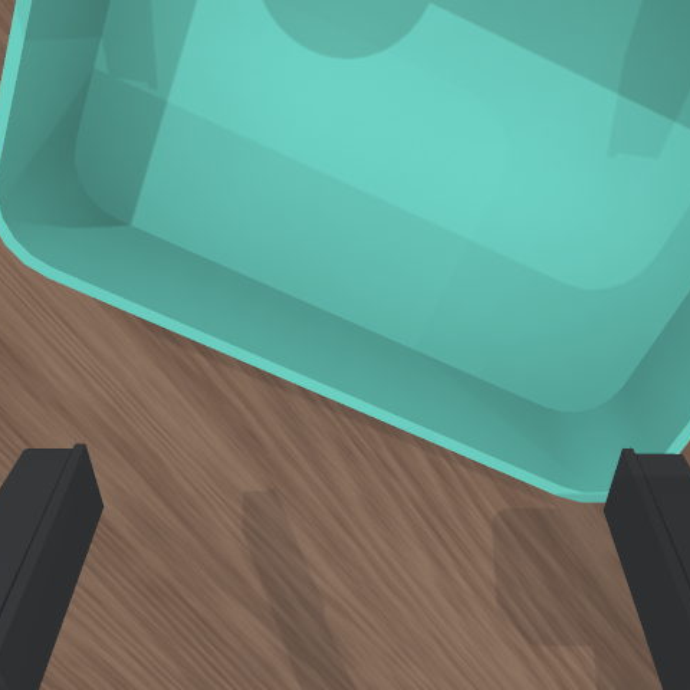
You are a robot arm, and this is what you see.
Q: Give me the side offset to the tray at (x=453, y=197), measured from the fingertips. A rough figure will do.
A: 2 centimetres right
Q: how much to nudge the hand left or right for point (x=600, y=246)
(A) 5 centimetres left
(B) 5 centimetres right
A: B
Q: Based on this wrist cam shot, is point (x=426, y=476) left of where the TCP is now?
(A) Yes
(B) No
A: B
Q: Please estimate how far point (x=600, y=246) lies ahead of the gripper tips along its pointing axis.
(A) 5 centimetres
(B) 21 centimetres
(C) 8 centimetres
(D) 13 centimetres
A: A
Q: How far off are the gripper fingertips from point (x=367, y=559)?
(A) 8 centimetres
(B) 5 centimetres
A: A
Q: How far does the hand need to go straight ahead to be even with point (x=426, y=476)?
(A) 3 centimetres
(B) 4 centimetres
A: B
